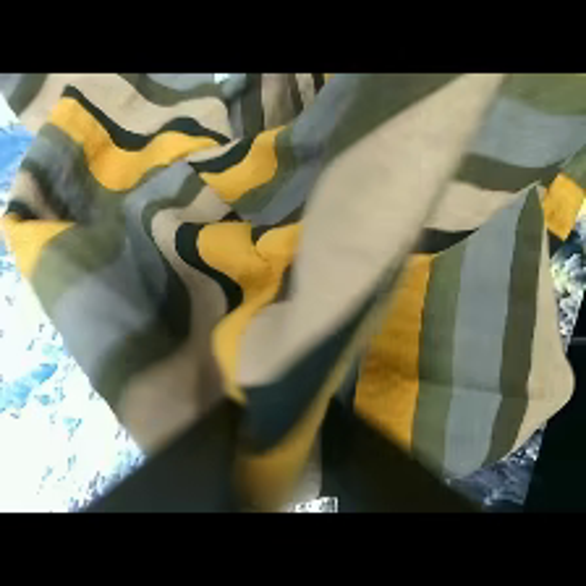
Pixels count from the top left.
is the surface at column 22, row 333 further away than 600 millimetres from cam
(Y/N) N.
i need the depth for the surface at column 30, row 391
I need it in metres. Roughly 0.374 metres from the viewpoint.
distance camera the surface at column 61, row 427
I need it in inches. 14.6 inches.
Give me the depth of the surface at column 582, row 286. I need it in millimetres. Roughly 370 millimetres from the viewpoint.
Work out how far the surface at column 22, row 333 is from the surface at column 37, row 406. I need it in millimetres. ~45 millimetres
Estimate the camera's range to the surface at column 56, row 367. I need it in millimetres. Looks like 375 millimetres.
